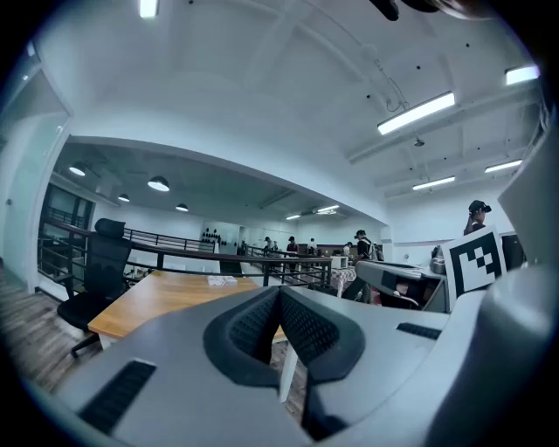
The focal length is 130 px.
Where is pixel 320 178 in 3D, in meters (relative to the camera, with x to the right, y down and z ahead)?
(0.915, -1.037, 2.957)

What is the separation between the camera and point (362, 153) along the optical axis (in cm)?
355.8

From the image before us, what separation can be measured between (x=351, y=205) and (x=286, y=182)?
218.4cm

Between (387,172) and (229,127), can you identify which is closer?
(229,127)

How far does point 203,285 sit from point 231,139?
7.272 ft

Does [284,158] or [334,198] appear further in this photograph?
[334,198]

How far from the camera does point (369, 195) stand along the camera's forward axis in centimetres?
434.3

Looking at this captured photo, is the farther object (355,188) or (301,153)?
(355,188)

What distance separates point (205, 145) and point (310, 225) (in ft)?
23.395

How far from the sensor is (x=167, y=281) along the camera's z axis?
0.877m

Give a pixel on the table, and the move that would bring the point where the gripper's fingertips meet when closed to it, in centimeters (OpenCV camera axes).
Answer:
[166,297], offset (-75.5, 43.5, 52.3)

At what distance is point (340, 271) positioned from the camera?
9.733 ft

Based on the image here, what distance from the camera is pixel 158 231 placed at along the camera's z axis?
610.6cm

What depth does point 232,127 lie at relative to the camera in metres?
2.007

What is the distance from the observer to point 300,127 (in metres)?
2.905

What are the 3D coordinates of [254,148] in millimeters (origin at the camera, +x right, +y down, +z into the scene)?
(-476, -1329, 2179)

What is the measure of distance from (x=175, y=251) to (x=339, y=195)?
11.612 ft

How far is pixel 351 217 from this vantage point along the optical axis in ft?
22.253
